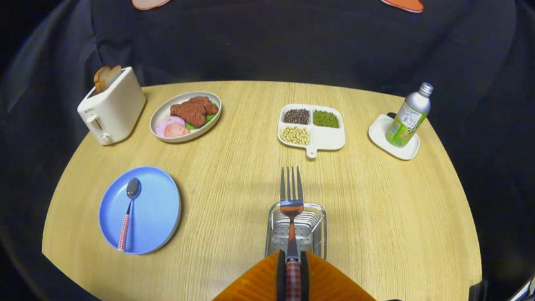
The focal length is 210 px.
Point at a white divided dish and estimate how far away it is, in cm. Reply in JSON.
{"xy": [330, 140], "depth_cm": 46.9}
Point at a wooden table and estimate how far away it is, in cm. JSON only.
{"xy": [404, 217], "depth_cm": 35.6}
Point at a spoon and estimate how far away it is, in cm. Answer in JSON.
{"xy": [128, 214], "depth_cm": 31.1}
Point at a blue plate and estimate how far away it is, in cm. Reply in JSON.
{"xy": [159, 210], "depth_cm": 34.2}
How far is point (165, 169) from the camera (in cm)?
41.1
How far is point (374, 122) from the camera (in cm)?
51.4
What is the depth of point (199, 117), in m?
0.482
